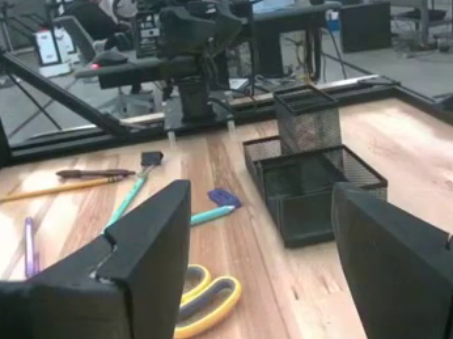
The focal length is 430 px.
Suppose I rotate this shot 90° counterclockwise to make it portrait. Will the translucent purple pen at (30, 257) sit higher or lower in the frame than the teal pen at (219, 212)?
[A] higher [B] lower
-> [B]
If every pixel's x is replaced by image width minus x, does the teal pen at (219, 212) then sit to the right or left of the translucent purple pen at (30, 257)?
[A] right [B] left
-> [B]
